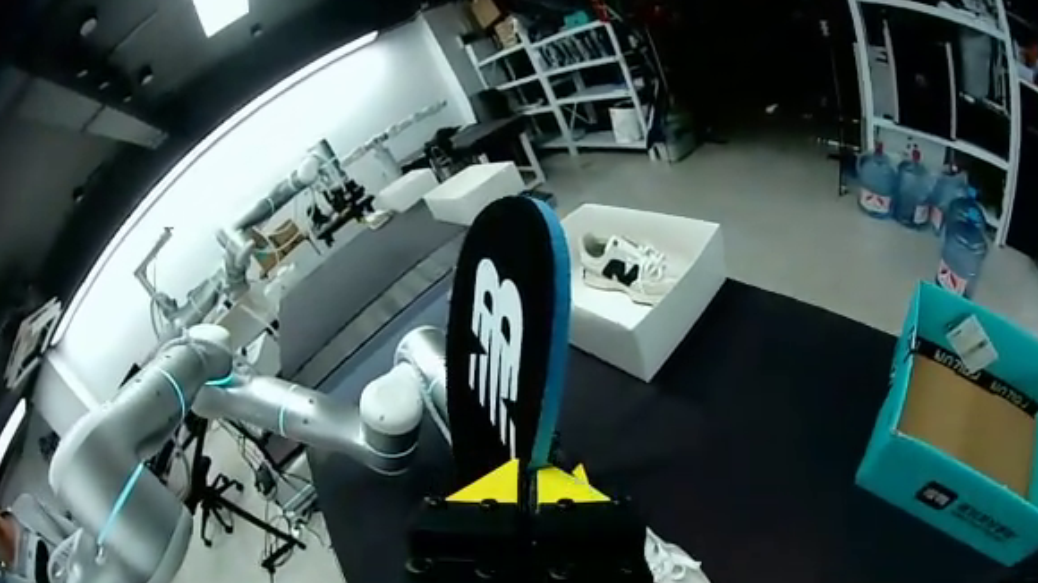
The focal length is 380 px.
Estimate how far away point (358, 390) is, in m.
1.059
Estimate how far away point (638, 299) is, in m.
0.772
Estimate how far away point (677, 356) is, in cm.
64.2
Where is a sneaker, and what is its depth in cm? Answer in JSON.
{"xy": [629, 267], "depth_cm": 76.9}
